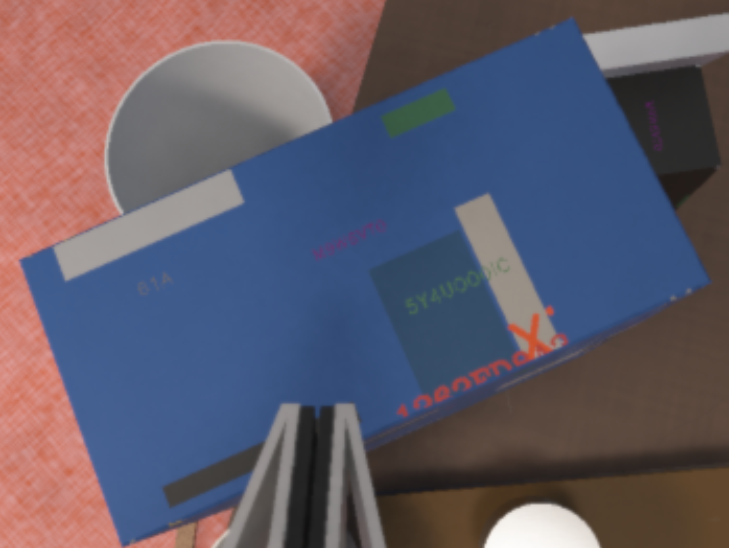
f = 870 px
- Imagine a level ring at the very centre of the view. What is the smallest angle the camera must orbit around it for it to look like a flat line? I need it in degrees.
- 79 degrees.
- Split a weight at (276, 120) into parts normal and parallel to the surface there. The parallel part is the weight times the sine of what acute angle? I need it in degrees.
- 84 degrees.
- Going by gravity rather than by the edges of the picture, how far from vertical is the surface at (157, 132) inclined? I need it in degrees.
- 5 degrees.
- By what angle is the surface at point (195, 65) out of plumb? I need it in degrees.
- 3 degrees.
